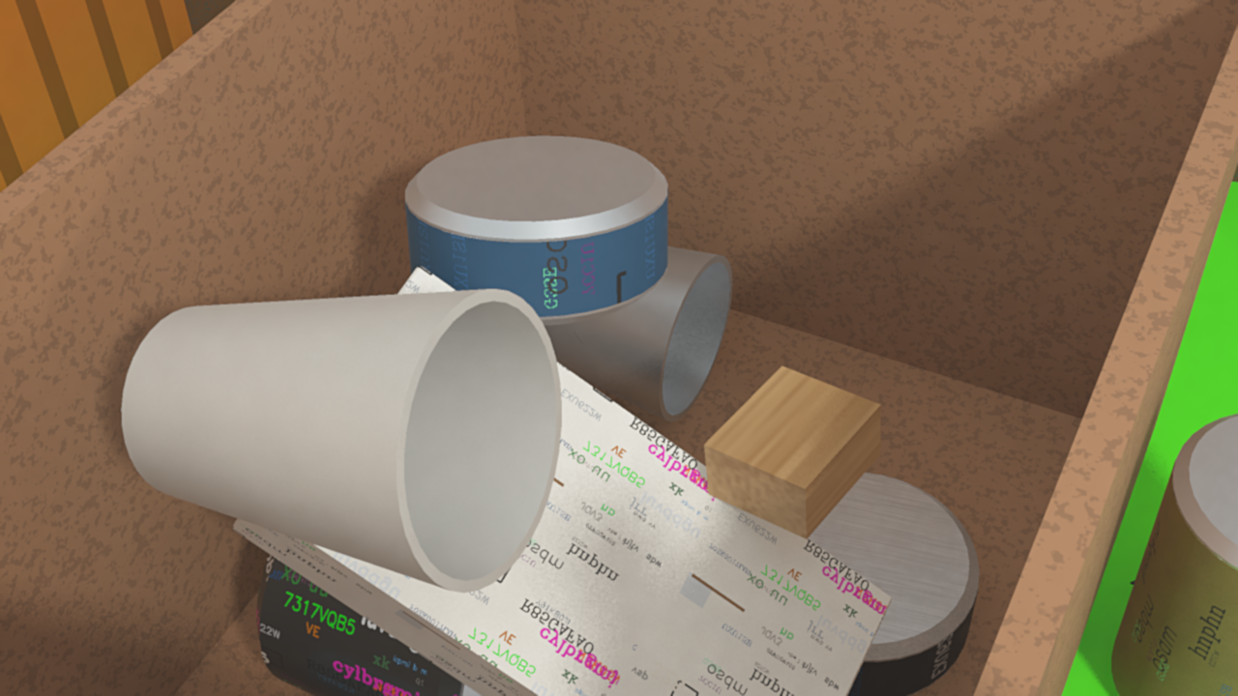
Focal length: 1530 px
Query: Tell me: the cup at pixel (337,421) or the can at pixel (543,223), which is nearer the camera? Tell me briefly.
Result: Closer: the cup
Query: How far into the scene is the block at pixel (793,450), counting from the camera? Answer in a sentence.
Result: The block at pixel (793,450) sits about 45.7 cm away.
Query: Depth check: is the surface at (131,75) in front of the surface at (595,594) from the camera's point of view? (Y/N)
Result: N
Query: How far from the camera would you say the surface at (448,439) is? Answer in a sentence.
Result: I'd say 42.1 cm.
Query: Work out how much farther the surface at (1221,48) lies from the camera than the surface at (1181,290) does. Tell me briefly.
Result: 12.7 cm, approximately.
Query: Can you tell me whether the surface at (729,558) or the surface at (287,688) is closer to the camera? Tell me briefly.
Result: Closer: the surface at (729,558)
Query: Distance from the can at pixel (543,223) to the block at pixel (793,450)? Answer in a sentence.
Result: They're about 10.1 cm apart.
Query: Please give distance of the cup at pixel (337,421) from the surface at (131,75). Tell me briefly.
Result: Roughly 46.1 cm.
